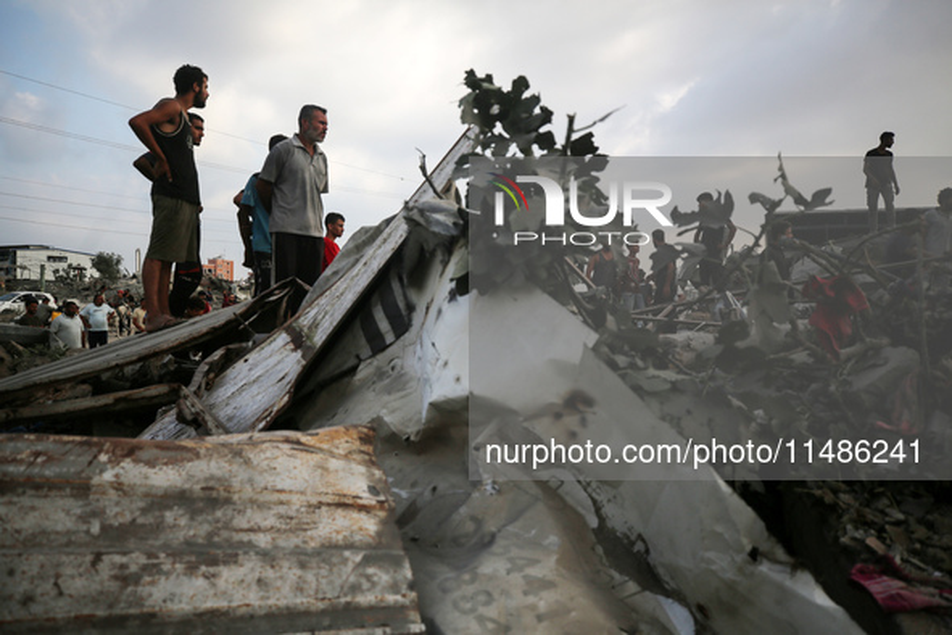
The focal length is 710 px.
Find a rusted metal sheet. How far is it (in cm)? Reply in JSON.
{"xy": [305, 332], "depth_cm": 359.9}
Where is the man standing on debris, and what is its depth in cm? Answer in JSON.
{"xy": [171, 190], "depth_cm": 472.9}
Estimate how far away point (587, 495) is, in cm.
265.0
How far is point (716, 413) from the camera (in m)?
2.64
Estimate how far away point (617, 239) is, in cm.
292.6
